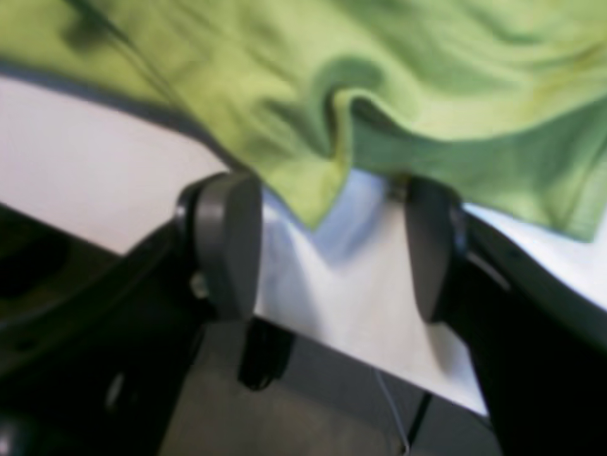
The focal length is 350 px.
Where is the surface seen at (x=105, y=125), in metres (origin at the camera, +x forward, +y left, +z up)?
(0.144, 0.078, 0.041)

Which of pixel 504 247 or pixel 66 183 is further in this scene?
pixel 66 183

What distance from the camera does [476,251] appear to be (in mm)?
76

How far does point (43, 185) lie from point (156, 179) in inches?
2.02

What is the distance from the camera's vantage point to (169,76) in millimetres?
125

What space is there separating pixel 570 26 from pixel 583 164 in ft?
0.136

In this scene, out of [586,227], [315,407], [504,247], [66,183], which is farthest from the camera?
[315,407]

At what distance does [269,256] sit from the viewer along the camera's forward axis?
0.445 feet

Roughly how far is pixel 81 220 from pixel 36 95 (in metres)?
0.053

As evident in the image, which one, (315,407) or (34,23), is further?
(315,407)

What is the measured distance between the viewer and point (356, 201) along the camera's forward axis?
0.126 m

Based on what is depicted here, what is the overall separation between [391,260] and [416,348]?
1.34 inches

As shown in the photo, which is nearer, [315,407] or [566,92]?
[566,92]

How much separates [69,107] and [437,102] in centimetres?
14.2

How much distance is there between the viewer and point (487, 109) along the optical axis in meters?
0.104

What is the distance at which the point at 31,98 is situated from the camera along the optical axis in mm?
150

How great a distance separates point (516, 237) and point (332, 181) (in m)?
0.067

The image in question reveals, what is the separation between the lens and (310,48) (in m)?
0.109

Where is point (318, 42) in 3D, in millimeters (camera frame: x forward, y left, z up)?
(109, -5, 58)

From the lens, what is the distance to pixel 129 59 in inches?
5.15

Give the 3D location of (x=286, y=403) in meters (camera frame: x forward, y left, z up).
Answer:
(0.809, 0.037, -0.408)

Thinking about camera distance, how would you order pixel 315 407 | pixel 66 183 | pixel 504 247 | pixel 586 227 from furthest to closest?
pixel 315 407 → pixel 66 183 → pixel 586 227 → pixel 504 247

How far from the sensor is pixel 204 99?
4.82 inches
